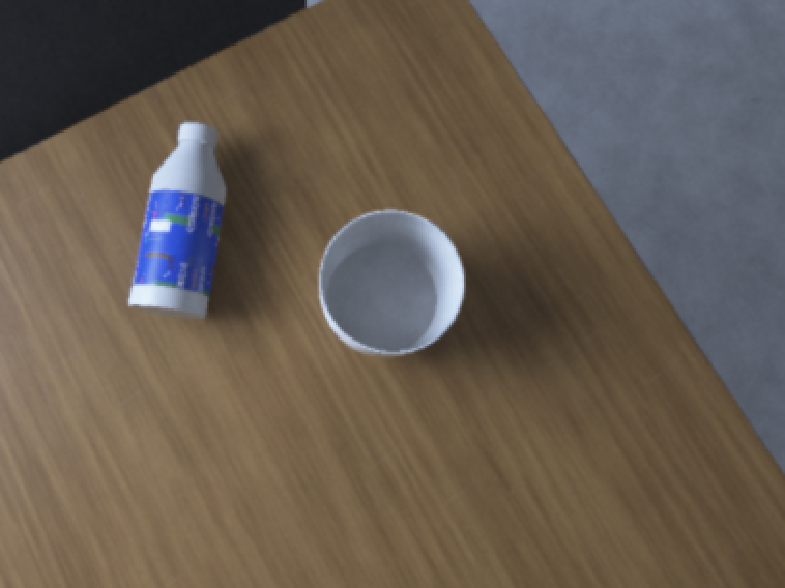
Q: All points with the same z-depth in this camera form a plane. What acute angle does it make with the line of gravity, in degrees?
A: 80
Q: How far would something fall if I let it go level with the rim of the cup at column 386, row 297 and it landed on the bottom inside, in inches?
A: 3.2
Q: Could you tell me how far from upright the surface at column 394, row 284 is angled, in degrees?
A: 90
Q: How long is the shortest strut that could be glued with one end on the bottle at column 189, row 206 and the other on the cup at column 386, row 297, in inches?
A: 3.3
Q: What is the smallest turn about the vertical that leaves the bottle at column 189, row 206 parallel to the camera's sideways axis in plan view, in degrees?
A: 83
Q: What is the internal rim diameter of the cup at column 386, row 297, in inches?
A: 3.8
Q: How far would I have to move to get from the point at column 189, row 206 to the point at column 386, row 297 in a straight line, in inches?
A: 6.6
